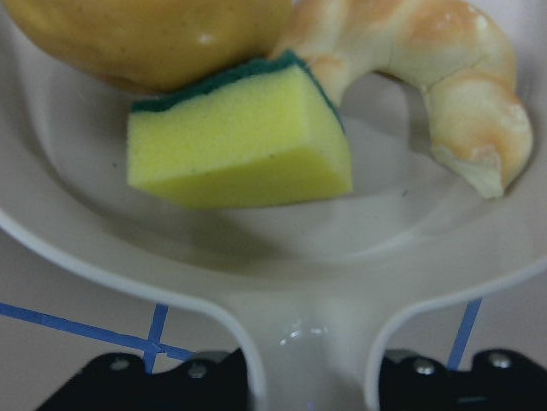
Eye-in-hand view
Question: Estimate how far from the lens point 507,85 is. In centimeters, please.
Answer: 16.5 cm.

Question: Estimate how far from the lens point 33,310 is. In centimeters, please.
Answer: 36.1 cm.

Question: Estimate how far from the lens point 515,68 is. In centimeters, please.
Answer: 16.9 cm.

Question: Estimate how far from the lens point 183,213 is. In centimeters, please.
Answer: 17.4 cm.

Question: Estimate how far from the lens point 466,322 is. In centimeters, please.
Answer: 37.0 cm.

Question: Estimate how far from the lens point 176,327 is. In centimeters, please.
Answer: 36.5 cm.

